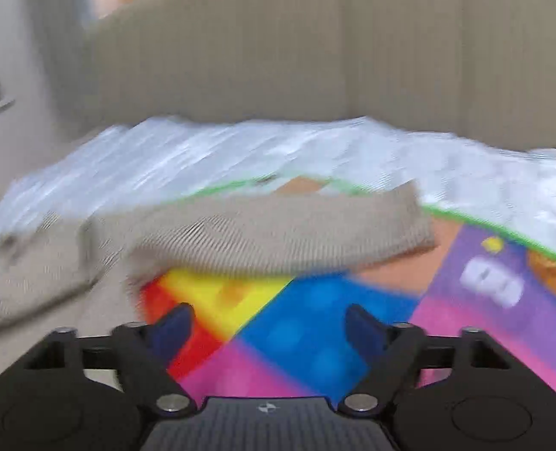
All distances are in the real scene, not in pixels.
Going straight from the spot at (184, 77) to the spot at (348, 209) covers 0.503 metres.
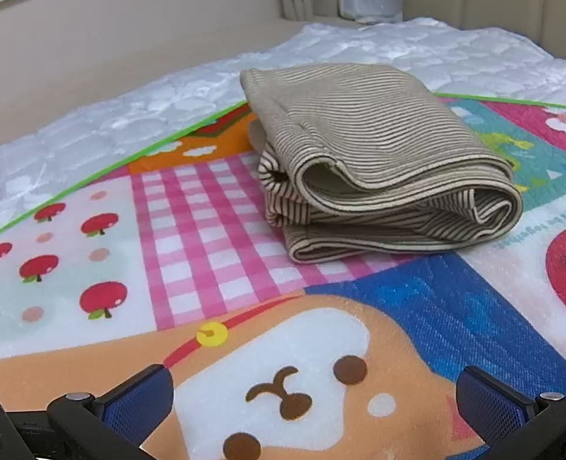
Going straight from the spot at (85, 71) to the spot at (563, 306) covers 1.518 metres.
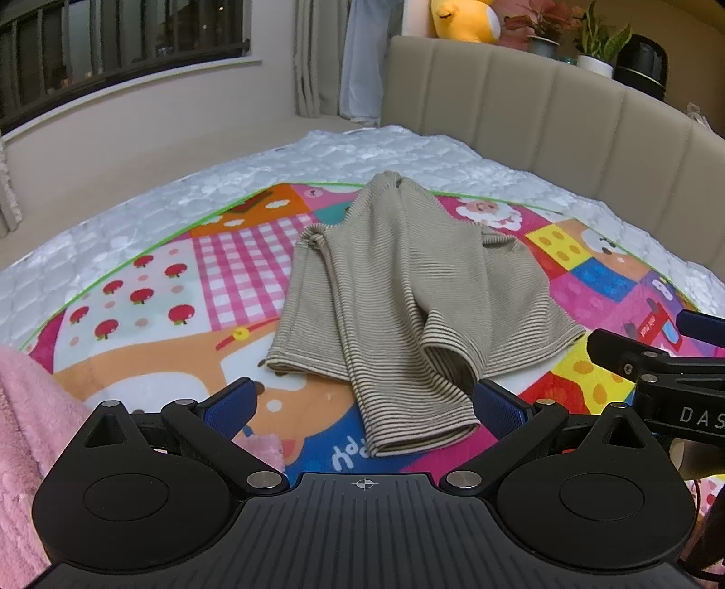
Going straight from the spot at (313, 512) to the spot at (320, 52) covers 1.892 metres.
